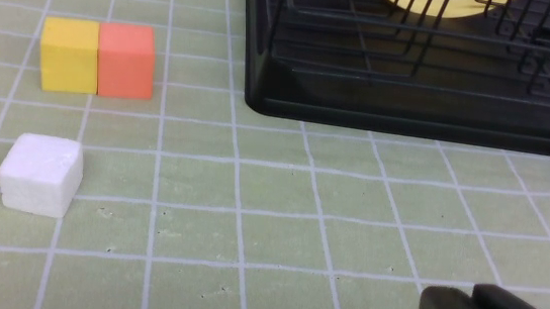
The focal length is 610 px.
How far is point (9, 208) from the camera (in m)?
0.333
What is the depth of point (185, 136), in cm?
40.0
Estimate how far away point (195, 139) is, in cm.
39.9
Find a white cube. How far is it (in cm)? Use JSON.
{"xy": [40, 175], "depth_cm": 31.9}
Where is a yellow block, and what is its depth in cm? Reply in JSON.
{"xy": [70, 54], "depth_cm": 39.9}
